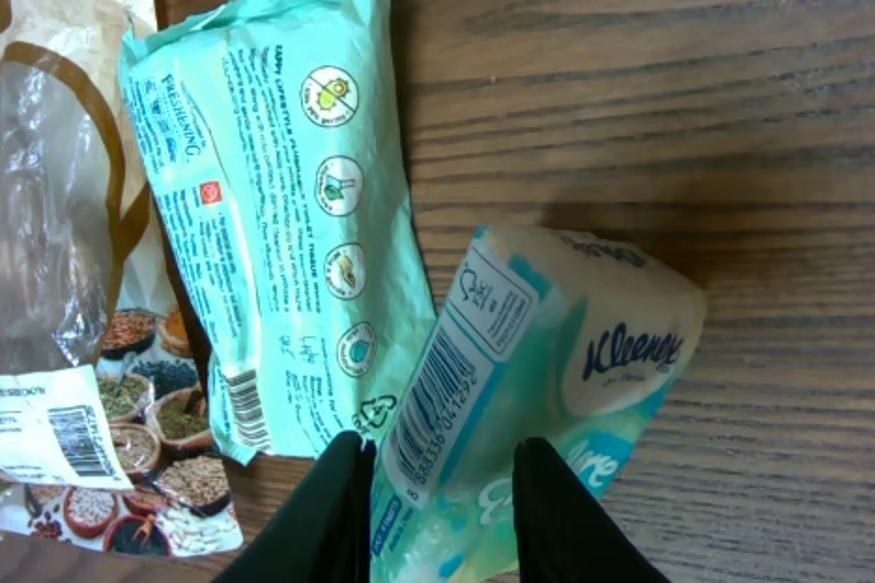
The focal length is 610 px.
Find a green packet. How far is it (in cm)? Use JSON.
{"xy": [255, 86], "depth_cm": 13.6}
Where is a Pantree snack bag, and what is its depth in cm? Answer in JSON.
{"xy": [51, 436], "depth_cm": 17.2}
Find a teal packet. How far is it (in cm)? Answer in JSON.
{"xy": [559, 350], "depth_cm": 9.2}
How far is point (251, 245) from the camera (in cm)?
14.9
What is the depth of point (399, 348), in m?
0.151
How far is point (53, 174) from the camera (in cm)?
17.1
